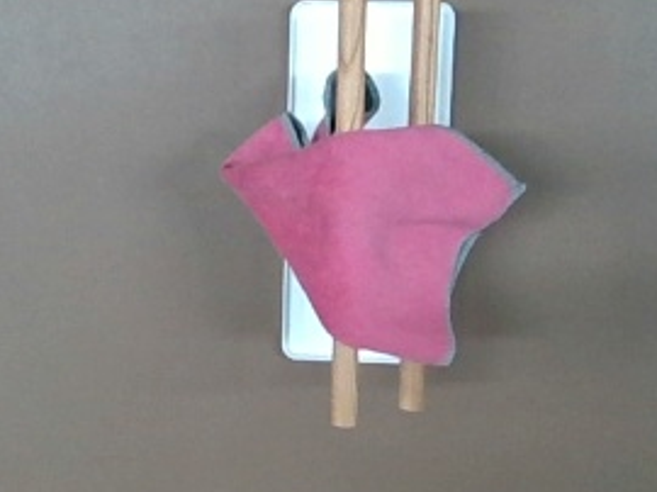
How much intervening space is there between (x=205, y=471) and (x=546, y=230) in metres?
0.291

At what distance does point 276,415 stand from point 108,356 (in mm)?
125

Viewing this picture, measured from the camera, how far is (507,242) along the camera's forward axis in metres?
0.648

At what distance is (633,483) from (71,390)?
1.313 ft

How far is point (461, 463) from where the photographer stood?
0.675m

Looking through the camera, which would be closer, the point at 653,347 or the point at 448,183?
the point at 448,183

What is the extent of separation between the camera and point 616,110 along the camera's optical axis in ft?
2.080

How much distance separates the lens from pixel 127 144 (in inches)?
24.84

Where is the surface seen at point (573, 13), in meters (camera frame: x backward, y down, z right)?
(-0.622, -0.152, 0.159)

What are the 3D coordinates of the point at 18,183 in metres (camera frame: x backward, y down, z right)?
(-0.634, -0.043, -0.213)

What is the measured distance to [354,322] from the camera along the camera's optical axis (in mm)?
524

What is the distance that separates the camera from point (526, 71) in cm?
62.8

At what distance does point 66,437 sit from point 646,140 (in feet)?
1.470

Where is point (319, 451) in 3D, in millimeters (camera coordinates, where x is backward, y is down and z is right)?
(-672, 145, -7)

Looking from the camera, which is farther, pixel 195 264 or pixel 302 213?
pixel 195 264

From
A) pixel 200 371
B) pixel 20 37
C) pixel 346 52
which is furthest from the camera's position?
pixel 200 371

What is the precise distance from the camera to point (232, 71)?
0.624 metres

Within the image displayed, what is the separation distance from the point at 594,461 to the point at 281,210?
1.015 ft

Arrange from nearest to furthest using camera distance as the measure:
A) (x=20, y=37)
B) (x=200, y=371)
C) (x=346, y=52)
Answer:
(x=346, y=52), (x=20, y=37), (x=200, y=371)

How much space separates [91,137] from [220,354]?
174 millimetres

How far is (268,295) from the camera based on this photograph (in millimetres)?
651

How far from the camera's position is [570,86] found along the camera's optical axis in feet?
2.068

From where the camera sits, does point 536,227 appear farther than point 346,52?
Yes
